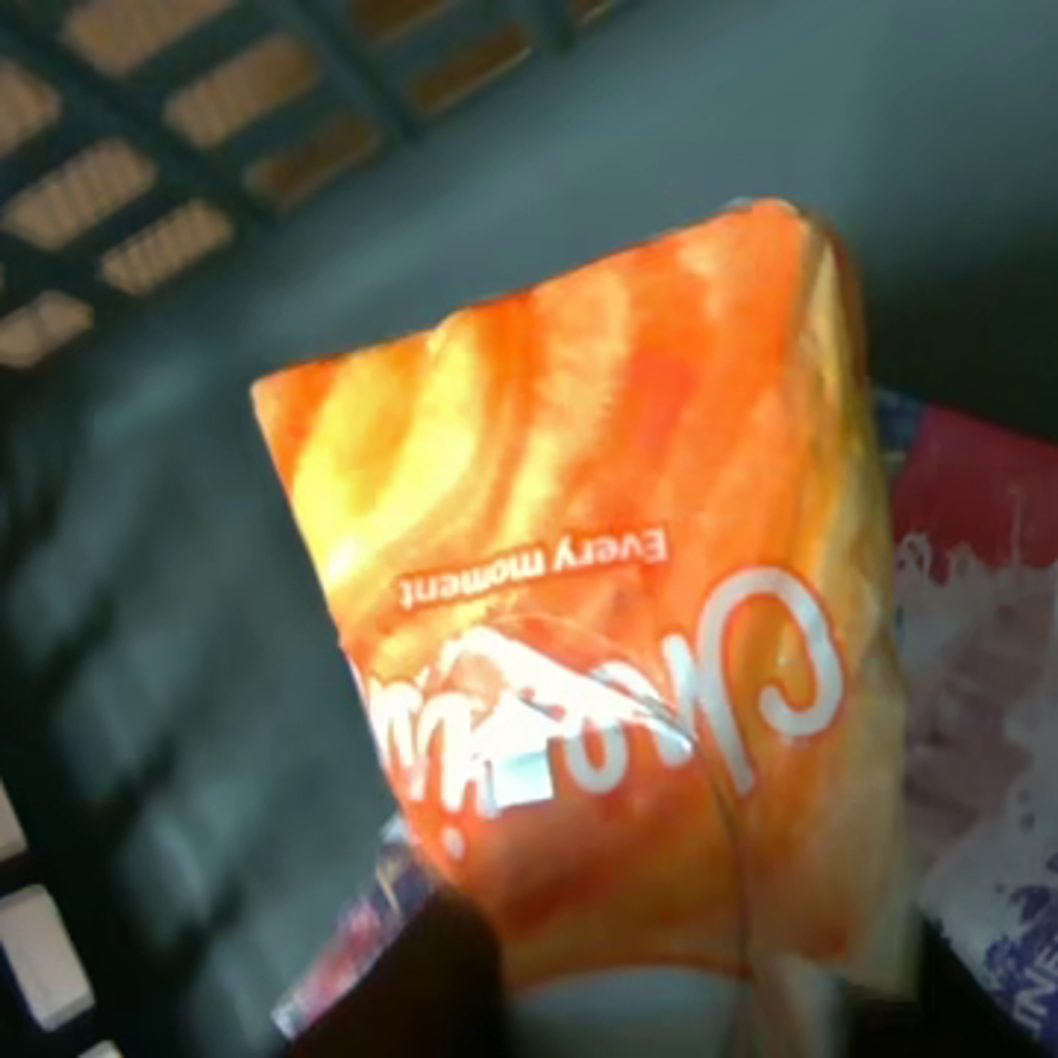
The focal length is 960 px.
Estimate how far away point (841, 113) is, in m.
0.197
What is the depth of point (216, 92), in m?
0.166
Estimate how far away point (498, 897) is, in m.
0.071
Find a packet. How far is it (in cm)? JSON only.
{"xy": [577, 468], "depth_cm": 7.3}
